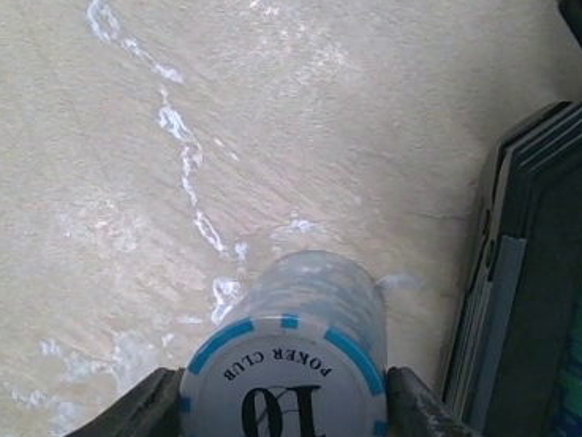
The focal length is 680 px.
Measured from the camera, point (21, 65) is 7.6 inches away.
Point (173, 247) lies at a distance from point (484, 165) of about 3.5 inches.
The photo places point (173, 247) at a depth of 7.6 inches.
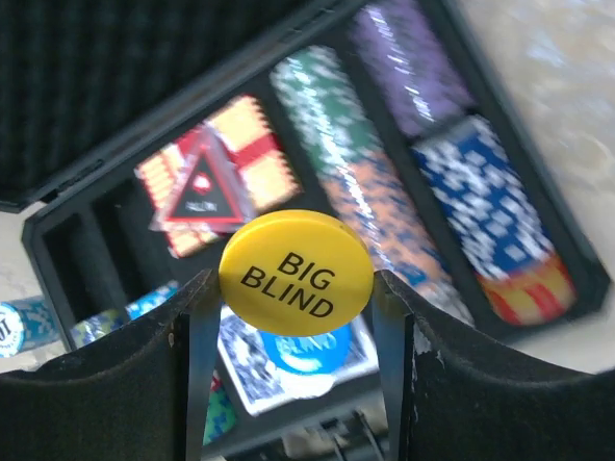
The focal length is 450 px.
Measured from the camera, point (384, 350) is 4.9 inches away.
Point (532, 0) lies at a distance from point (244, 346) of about 10.7 inches.
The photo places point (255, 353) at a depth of 10.6 inches.
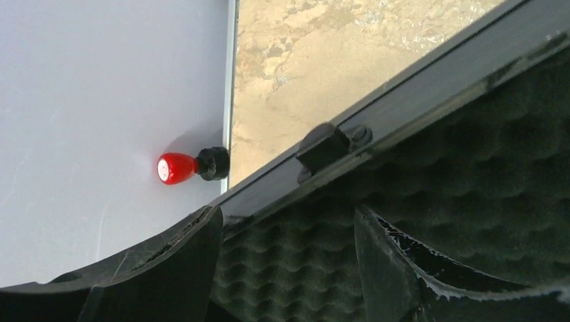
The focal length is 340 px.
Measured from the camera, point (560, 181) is 4.9 inches away.
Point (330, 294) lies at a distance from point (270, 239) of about 2.1 inches.
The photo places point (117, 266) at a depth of 3.2 inches.
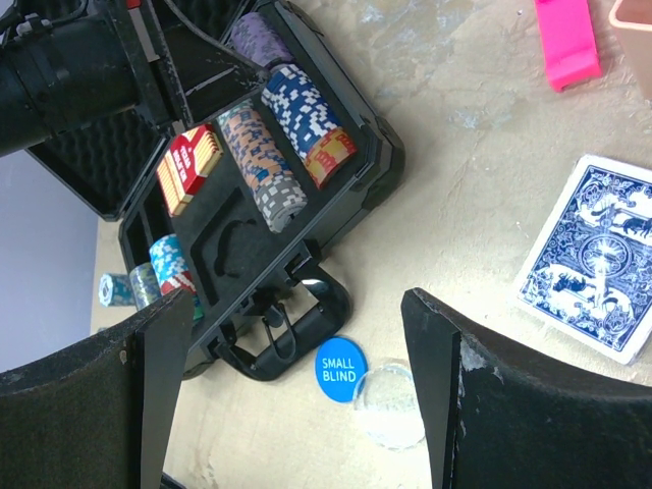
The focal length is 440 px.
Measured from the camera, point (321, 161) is 11.8 inches away.
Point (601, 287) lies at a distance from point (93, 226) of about 29.6 inches.
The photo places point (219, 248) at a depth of 16.1 inches.
